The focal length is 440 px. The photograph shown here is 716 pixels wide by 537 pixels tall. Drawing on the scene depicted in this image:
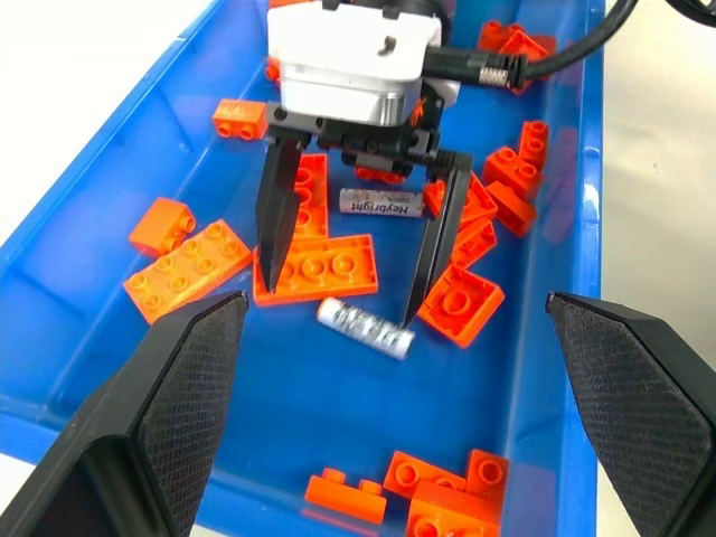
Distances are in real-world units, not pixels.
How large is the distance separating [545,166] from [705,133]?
0.133 metres

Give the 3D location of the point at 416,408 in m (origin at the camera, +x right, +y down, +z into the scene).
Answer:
(0.025, 0.059, 0.192)

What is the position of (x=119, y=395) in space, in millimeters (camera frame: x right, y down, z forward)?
(-33, 17, 61)

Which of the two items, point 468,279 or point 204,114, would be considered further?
point 204,114

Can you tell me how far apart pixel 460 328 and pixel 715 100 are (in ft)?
0.860

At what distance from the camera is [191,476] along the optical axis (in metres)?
0.070

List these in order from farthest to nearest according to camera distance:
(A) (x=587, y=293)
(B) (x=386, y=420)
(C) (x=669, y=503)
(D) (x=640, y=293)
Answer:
(D) (x=640, y=293)
(B) (x=386, y=420)
(A) (x=587, y=293)
(C) (x=669, y=503)

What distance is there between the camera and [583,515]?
0.125 m

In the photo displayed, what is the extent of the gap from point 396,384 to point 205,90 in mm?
204

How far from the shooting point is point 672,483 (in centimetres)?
6.2

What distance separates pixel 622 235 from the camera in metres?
0.238

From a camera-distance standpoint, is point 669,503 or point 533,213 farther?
point 533,213

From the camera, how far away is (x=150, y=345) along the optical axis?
70mm

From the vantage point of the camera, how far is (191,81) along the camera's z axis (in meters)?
0.249

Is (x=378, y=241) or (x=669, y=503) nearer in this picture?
(x=669, y=503)

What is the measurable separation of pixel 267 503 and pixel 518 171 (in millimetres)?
194

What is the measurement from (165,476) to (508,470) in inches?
5.64

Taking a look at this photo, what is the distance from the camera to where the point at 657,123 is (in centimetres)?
28.4

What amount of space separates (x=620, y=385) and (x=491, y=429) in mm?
121

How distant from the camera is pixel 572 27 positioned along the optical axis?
271 millimetres

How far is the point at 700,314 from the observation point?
21.5 centimetres

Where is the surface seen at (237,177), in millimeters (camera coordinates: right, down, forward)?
(-72, -57, 262)

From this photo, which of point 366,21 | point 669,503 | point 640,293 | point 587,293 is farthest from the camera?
point 640,293
